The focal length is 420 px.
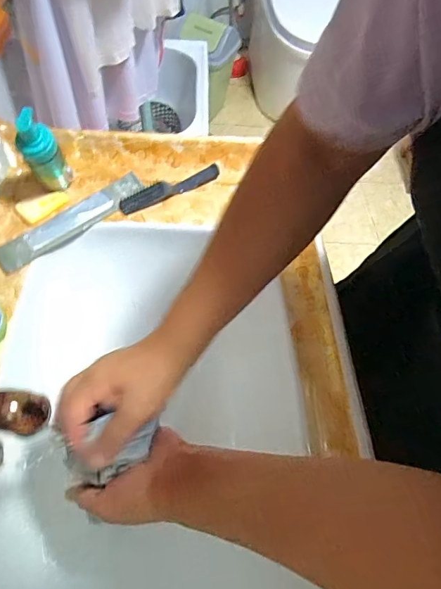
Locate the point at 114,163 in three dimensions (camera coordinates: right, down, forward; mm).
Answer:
(-159, -199, 576)

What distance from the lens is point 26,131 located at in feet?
1.42

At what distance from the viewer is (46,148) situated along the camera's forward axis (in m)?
0.47

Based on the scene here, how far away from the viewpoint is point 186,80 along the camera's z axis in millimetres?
1410

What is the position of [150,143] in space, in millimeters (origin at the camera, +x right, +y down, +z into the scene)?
(-106, -227, 573)

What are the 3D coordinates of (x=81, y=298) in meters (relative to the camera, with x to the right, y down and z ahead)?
(-0.193, -0.004, 0.562)

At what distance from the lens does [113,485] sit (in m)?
0.39

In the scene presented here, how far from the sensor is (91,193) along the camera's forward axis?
1.860ft

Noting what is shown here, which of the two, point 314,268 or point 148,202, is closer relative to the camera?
point 314,268

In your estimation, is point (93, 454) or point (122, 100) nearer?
point (93, 454)

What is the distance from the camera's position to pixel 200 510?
0.36 meters

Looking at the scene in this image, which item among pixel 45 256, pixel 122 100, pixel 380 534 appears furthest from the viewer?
pixel 122 100

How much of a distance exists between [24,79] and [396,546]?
30.68 inches

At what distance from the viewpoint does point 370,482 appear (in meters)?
0.34

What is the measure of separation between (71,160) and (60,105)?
258 millimetres

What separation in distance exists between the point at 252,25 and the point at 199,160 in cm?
189.5

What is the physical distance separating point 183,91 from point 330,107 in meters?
1.33

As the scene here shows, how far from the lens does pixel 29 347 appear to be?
534mm

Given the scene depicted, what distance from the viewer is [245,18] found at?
196.7 centimetres

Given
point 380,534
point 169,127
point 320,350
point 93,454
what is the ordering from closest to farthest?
point 380,534 < point 93,454 < point 320,350 < point 169,127

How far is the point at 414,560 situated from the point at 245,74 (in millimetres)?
2166

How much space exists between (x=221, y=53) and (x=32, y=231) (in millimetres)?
1312

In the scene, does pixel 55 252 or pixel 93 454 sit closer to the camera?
pixel 93 454
